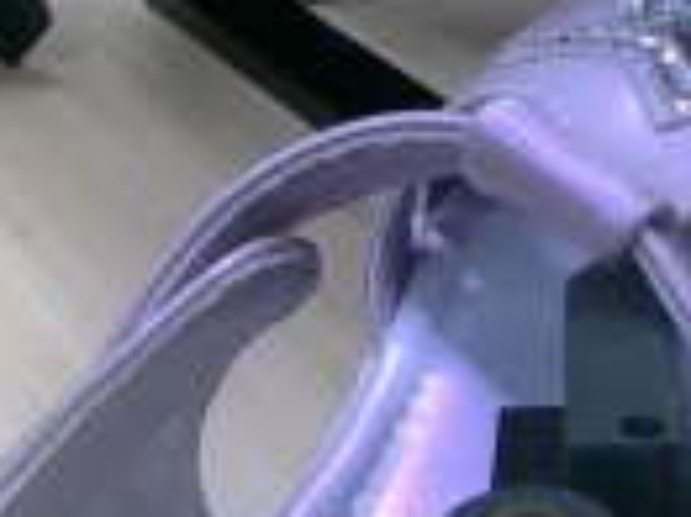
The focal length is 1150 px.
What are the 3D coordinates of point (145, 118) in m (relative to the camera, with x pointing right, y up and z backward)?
(-0.054, 0.040, -0.346)

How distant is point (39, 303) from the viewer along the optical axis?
278 mm

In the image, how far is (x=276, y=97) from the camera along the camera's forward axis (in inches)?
13.89

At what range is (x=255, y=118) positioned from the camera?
0.345 m

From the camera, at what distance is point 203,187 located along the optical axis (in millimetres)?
316

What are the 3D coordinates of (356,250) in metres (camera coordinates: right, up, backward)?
(0.004, 0.002, -0.290)

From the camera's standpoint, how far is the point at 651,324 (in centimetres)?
9.4

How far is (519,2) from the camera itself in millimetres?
411

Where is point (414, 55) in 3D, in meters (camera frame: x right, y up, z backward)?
(0.024, 0.066, -0.379)

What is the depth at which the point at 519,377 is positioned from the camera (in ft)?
0.450

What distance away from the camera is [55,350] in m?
0.264

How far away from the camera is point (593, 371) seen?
87 millimetres
